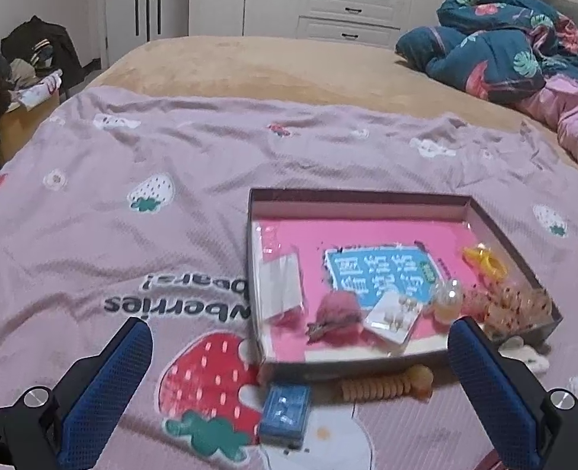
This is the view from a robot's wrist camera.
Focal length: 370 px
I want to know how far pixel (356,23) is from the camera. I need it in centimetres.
237.0 cm
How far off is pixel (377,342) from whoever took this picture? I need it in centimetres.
30.4 cm
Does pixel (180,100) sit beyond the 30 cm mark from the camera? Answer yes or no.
Yes
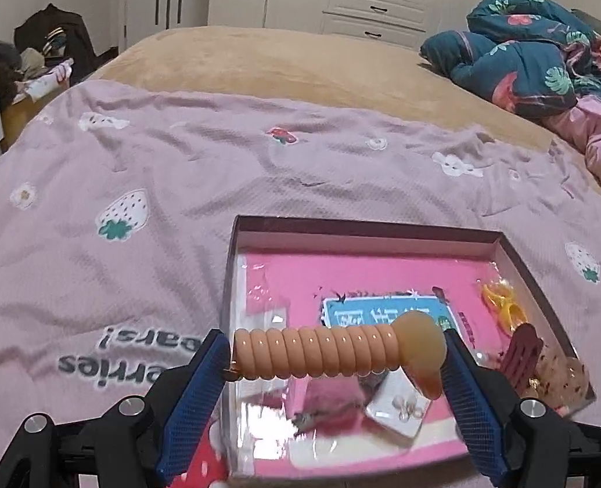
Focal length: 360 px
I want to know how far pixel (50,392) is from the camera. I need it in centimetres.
20.4 cm
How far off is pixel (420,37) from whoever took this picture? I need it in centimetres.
227.6 cm
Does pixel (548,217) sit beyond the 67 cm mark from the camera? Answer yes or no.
No
